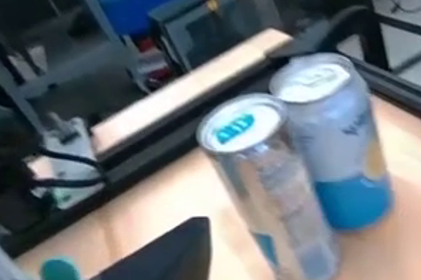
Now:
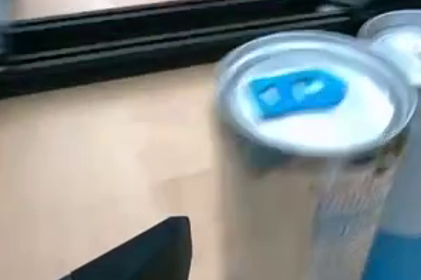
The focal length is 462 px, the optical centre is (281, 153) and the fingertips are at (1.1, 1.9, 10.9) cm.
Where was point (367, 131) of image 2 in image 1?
[264, 132]
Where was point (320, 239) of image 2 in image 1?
[268, 187]
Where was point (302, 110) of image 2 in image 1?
[237, 133]
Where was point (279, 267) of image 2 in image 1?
[259, 208]
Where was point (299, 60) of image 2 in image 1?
[235, 113]
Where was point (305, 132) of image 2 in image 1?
[239, 142]
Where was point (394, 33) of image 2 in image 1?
[287, 77]
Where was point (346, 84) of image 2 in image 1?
[255, 115]
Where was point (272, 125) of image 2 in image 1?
[225, 144]
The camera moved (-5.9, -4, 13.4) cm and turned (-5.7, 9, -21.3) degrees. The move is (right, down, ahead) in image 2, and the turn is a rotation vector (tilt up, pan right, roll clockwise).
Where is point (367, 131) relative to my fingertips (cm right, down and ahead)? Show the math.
In image 1: (264, 132)
Lens distortion: small
With the camera's turn undone = (264, 132) rotated by (5.7, -9, 21.3) degrees = (209, 67)
Disparity in x = 209 - 367 = -158 px
Pixels from centre = 209 - 281 = -72 px
Depth = (focal length · move right - pixels from centre · move ahead) / disparity = (462 · (-5.9) - (-72) · 13.4) / (-158) = (-2725.8 - (-964.8)) / (-158) = -1761 / (-158) = 11.1 cm
Right of the camera = (x - centre x) · depth / focal length = (367 - 281) · 11.1 / 462 = 2.1 cm
Down from the camera = (y - centre y) · depth / focal length = (131 - 153) · 11.1 / 462 = -0.5 cm
From the fingertips = (right, down, depth) - fingertips = (2.1, -0.5, 11.1) - (1.1, 1.9, 10.9) = (1.0, -2.4, 0.2) cm
Between the fingers? no
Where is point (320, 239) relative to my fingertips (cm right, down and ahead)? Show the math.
In image 1: (268, 187)
Lens distortion: small
With the camera's turn undone = (268, 187) rotated by (5.7, -9, 21.3) degrees = (193, 121)
Disparity in x = 193 - 320 = -127 px
Pixels from centre = 193 - 281 = -88 px
Depth = (focal length · move right - pixels from centre · move ahead) / disparity = (462 · (-5.9) - (-88) · 13.4) / (-127) = (-2725.8 - (-1179.2)) / (-127) = -1546.6 / (-127) = 12.2 cm
Right of the camera = (x - centre x) · depth / focal length = (320 - 281) · 12.2 / 462 = 1.0 cm
Down from the camera = (y - centre y) · depth / focal length = (239 - 153) · 12.2 / 462 = 2.3 cm
From the fingertips = (right, down, depth) - fingertips = (1.0, 2.3, 12.2) - (1.1, 1.9, 10.9) = (-0.1, 0.4, 1.3) cm
Between the fingers? maybe
